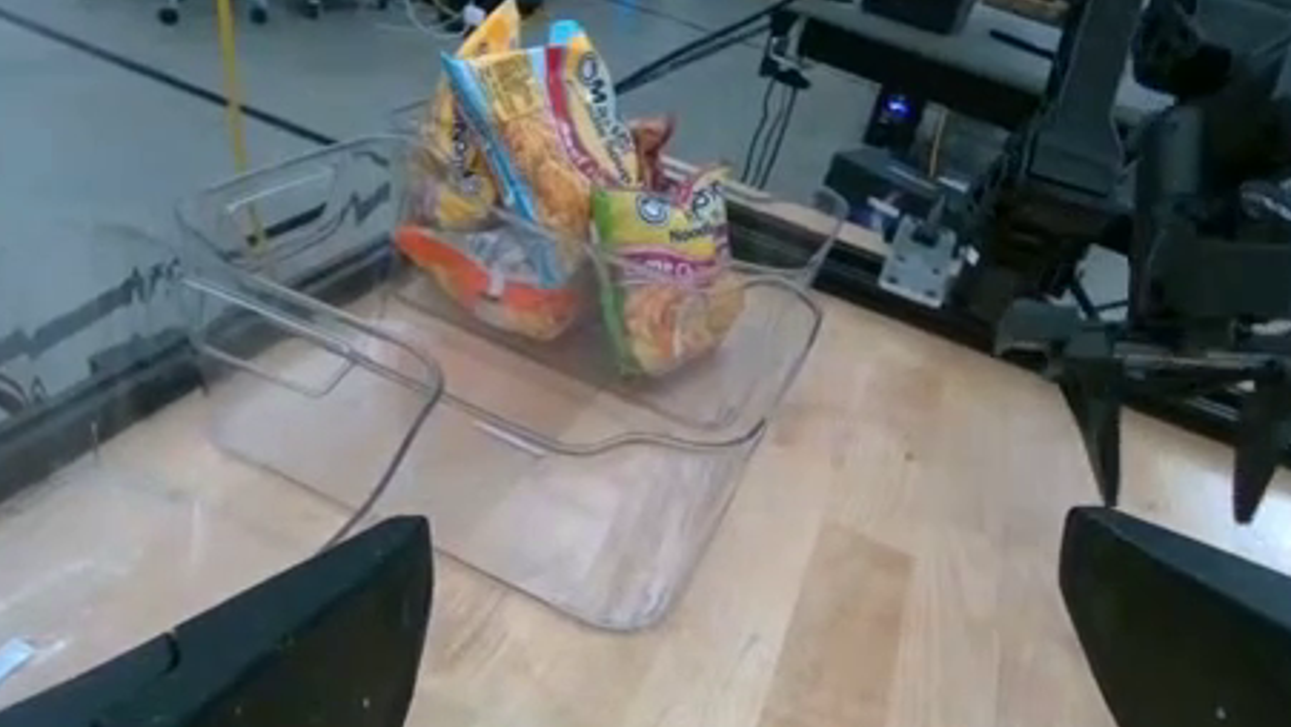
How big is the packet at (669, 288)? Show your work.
Physical size ≈ 9.7 cm
Opposite edges: (654, 191), (681, 361)
Size in the image = sqrt((681 - 654)^2 + (361 - 191)^2) = 172 px
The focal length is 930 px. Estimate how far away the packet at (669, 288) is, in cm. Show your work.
Depth = focal length * physical size / size in the image = 930 * 9.7 / 172 = 52.4 cm
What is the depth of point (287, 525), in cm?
38.0
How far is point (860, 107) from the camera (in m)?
3.555
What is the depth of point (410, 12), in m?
4.311
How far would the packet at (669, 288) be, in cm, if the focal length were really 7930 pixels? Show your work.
Depth = focal length * physical size / size in the image = 7930 * 9.7 / 172 = 447.2 cm
